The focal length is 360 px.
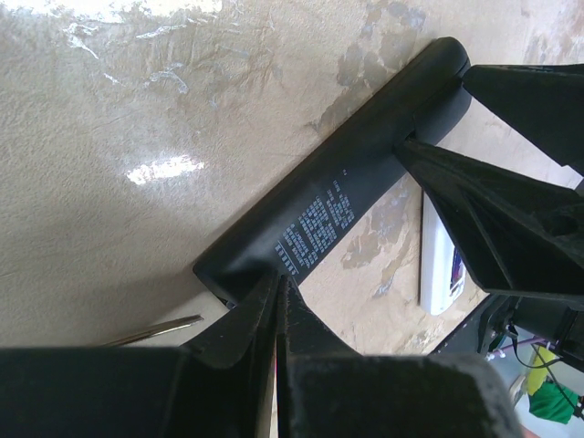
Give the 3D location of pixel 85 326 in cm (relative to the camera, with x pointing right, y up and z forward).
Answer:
(-7.3, -3.6, 12.1)

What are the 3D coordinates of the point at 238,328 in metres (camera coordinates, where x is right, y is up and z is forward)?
(-0.015, -0.026, 0.088)

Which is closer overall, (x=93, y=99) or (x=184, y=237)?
(x=93, y=99)

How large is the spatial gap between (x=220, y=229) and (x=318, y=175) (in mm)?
48

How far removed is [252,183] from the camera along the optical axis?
0.486 feet

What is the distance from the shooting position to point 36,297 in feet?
0.356

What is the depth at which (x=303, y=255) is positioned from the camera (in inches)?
6.33

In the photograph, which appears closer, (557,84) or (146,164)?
(146,164)

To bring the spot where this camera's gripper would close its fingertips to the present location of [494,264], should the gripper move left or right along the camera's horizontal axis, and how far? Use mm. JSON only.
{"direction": "right", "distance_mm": 99}

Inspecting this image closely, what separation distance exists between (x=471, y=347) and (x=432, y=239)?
0.923 feet

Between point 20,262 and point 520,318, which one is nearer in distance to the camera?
point 20,262

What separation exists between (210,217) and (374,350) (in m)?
0.201

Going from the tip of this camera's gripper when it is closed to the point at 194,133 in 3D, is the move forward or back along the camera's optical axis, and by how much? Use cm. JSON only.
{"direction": "back", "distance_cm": 2.4}

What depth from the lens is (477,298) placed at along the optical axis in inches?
16.84

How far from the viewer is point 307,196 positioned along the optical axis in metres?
0.152

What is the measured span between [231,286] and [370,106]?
10.7 centimetres

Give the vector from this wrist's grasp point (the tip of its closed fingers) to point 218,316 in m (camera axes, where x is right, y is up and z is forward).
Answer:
(-0.028, -0.018, 0.012)

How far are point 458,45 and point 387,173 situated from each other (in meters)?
0.083

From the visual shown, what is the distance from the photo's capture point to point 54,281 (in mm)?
110

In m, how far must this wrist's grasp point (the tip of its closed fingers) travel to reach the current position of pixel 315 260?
0.026

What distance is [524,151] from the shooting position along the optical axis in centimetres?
35.9

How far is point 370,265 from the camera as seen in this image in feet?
0.766

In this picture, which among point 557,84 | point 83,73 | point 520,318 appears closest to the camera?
point 83,73

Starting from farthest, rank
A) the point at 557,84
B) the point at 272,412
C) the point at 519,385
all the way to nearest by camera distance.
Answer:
the point at 519,385 > the point at 557,84 > the point at 272,412

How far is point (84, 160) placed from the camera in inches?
4.12

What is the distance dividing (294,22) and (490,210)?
109 millimetres

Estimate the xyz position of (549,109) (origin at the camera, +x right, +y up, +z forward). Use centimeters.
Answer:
(11.4, 5.1, 15.8)
